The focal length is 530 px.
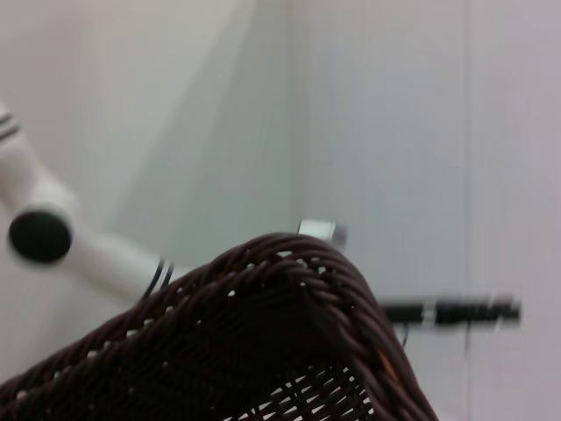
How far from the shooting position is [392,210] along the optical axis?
0.935 m

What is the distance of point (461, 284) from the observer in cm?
88.5

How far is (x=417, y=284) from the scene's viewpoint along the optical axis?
3.035ft

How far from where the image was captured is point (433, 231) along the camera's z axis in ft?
2.953

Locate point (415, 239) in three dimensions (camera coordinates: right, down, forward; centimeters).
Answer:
(22.2, 4.7, 91.9)

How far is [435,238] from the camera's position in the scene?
90.0 cm

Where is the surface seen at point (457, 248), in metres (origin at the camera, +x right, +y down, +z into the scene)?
(0.282, 0.061, 0.882)

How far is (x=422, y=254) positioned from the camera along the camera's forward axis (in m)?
0.916

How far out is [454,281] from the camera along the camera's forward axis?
89.1 cm

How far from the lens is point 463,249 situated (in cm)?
87.7

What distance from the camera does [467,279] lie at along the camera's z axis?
0.879 m

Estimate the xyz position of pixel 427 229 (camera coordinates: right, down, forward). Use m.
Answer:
(0.240, 0.030, 0.905)
